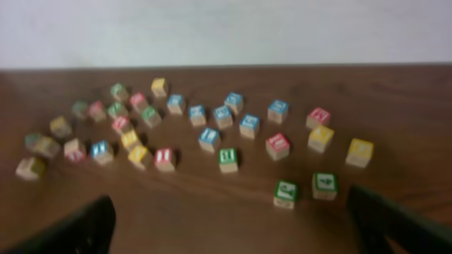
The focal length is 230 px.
Q1. Counting everything to the gripper's left as seen by the camera, is the yellow-topped cube located at (x=320, y=136) one of the things counted?
A1. No.

Q2. To bring the yellow-topped cube located at (x=320, y=136) horizontally closer to the white blue-L cube located at (x=234, y=99), is moving it leftward in the image the wrong way?
A2. No.

